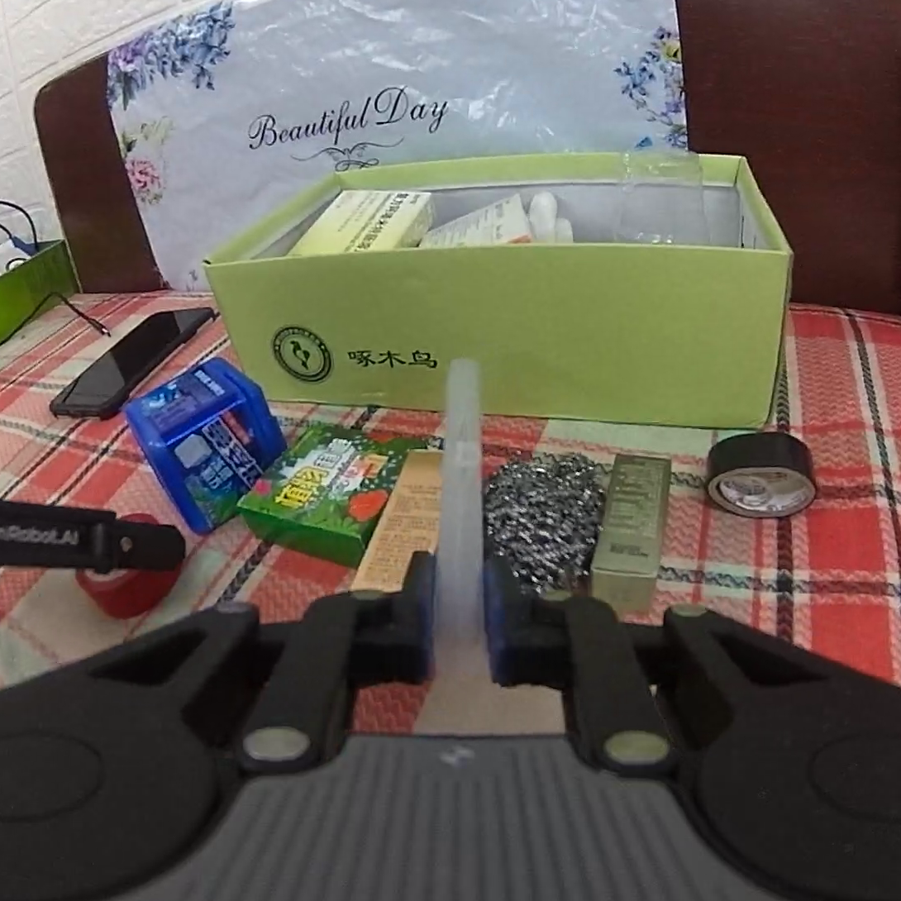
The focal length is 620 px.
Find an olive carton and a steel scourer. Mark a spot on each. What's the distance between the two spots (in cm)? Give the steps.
Olive carton: at (631, 531), depth: about 20.0 cm
Steel scourer: at (541, 498), depth: about 20.8 cm
Difference in the image plane: about 3.2 cm
Depth difference = 20.8 - 20.0 = 0.8 cm
Distance = sqrt(difference in the image plane^2 + depth difference^2) = sqrt(3.2^2 + 0.8^2) = 3.3 cm
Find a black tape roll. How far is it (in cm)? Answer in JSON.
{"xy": [760, 474], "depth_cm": 21.3}
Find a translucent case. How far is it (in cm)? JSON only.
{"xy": [461, 461], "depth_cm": 16.2}
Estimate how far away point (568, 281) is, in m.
0.241
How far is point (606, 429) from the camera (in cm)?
27.8
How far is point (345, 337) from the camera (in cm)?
29.4
